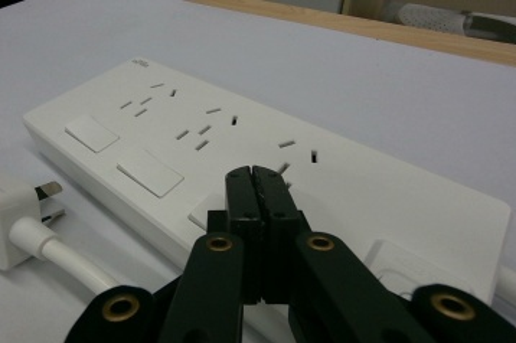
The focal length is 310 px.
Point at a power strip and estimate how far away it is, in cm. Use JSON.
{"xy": [147, 133], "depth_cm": 15.1}
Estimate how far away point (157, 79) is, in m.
0.186
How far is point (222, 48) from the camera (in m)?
0.267
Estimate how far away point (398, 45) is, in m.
0.250
